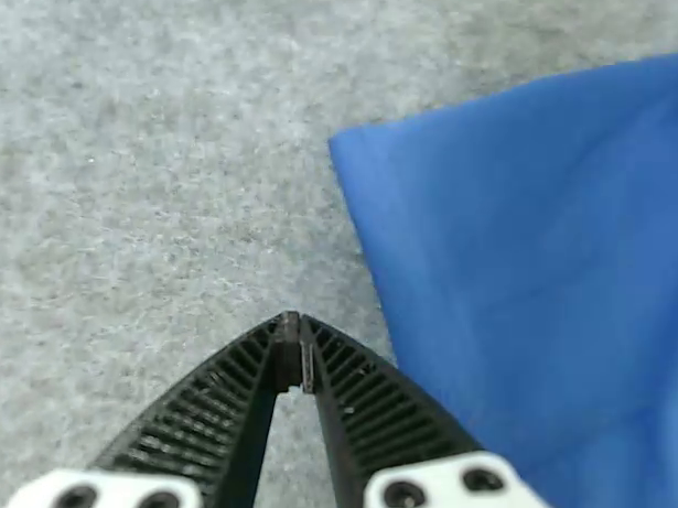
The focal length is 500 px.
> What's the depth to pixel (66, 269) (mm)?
144
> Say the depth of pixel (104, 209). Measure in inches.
5.7
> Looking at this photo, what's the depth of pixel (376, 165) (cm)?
15.0
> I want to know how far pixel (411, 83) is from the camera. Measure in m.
0.160
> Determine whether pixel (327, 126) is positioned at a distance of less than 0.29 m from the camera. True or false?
true
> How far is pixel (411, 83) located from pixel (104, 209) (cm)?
10.2
